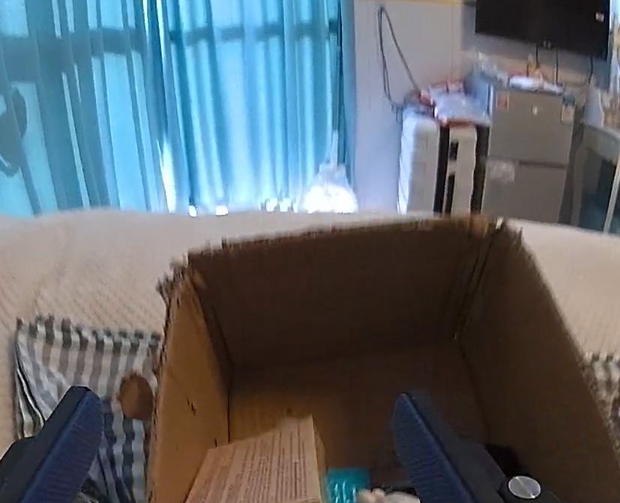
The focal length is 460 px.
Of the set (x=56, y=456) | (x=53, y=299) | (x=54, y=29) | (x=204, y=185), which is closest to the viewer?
(x=56, y=456)

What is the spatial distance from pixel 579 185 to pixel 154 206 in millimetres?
2060

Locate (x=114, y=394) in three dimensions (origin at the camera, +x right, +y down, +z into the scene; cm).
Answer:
(-16.3, 12.0, 35.1)

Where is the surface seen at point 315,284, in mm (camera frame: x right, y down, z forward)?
(4, 22, 310)

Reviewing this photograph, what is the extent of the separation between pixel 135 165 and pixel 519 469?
1943 mm

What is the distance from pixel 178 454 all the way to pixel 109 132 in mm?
1728

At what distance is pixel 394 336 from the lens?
36.3cm

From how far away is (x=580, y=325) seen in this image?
0.408 m

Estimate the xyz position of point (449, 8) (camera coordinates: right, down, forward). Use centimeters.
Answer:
(64.9, -107.4, 179.0)

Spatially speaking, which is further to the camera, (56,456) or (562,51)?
(562,51)

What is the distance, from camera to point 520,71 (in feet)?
6.061

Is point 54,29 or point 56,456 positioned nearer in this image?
point 56,456

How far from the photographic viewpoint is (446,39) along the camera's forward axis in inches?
72.90

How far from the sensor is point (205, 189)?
2308 millimetres

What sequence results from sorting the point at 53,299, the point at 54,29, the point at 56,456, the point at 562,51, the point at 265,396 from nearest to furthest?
the point at 56,456
the point at 265,396
the point at 53,299
the point at 54,29
the point at 562,51

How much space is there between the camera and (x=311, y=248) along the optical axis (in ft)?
0.947

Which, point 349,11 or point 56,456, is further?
point 349,11

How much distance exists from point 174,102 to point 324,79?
2.370 feet

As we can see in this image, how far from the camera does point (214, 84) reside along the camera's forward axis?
6.797ft

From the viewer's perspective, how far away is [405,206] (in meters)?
1.844

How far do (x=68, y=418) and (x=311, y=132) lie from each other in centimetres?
216.2

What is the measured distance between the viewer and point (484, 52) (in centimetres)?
183.7

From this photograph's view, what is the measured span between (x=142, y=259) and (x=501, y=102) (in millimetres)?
1562
